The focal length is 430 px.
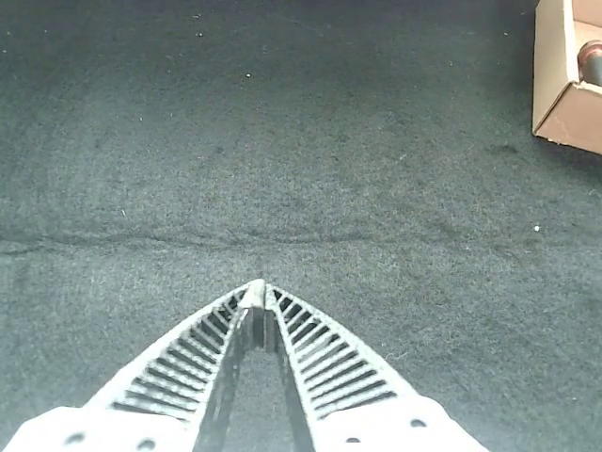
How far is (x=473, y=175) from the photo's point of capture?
0.765 ft

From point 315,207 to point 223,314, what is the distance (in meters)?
0.109

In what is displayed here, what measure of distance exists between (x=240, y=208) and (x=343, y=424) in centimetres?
14.1

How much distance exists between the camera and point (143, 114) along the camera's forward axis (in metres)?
0.230

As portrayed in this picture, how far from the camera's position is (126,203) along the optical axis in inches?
7.91

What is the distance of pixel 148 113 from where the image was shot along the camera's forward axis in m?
0.230

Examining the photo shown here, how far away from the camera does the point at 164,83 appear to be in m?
0.243

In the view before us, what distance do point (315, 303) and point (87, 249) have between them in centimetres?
10.3

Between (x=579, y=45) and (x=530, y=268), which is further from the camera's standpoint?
(x=579, y=45)

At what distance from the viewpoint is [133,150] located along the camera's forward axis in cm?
21.7

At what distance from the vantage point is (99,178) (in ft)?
0.677

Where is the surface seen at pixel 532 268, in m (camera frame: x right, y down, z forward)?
(0.116, 0.024, 0.208)

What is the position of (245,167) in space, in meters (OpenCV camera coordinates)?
(-0.024, -0.027, 0.219)

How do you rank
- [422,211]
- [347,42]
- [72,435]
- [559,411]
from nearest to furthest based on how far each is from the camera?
1. [72,435]
2. [559,411]
3. [422,211]
4. [347,42]

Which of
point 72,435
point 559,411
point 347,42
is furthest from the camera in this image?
point 347,42

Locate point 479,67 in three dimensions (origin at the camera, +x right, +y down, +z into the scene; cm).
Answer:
(12.3, -10.0, 28.2)

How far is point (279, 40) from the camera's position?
27.3 cm

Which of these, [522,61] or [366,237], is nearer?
[366,237]

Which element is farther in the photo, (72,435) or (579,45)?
(579,45)

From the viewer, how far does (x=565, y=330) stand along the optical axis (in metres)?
0.193

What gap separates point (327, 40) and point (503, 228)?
15.8cm

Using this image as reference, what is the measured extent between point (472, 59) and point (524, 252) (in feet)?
0.470

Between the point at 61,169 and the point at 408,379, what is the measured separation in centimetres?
18.4
